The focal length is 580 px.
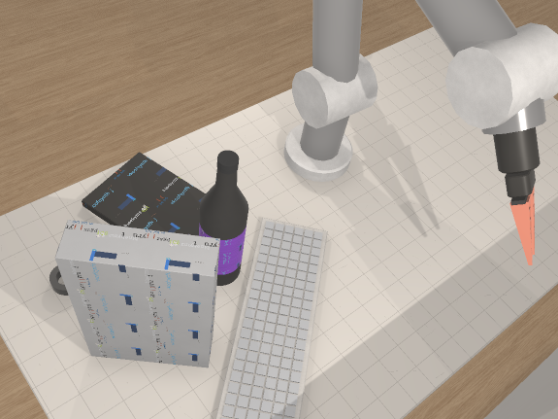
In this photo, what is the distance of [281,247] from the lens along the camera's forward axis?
1.074m

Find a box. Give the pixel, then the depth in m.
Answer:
(141, 292), 0.740 m

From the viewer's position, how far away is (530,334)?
185.4cm

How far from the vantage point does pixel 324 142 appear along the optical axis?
45.15 inches

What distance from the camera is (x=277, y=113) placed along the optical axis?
1304 mm

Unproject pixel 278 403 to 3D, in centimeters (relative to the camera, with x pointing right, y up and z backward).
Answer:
(-0.2, -30.7, -90.0)

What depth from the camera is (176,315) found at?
0.788 m

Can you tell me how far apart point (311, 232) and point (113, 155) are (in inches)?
47.04

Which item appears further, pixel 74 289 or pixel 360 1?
pixel 360 1

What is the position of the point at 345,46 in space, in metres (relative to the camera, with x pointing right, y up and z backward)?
(0.115, 0.278, -0.994)

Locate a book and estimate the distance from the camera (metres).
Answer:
(147, 198), 1.100 metres

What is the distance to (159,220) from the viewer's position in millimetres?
1075

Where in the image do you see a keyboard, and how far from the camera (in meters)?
(272,345), 0.960 meters

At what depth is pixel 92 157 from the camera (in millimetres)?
2058

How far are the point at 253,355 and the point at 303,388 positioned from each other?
97 mm

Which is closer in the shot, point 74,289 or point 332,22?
point 74,289

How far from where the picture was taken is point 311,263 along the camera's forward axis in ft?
3.487

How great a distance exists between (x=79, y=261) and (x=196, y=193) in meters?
0.448

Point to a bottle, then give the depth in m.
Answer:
(225,217), 0.872 m

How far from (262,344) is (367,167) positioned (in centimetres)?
47.9
